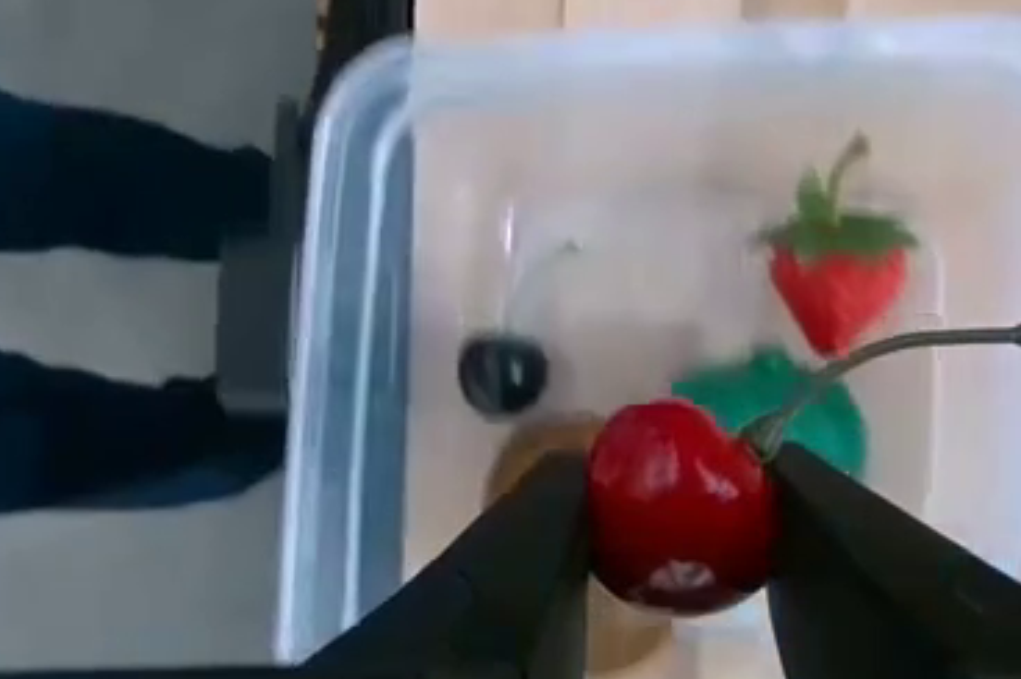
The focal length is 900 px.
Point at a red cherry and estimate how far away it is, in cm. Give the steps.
Location: (678, 480)
Endpoints: (682, 403), (682, 613)
Span in pixels = 613 − 403 = 210 px
Real span ≈ 2.2 cm
Distance from the camera = focal length × real span / span in pixels = 900 × 2.2 / 210 = 9.4 cm
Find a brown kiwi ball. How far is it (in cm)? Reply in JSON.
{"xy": [628, 633], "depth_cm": 21.9}
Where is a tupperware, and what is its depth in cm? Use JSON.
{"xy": [556, 173], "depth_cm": 26.9}
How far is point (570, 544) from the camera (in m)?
0.080
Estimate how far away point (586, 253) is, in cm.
26.3
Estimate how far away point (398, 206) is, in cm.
24.4
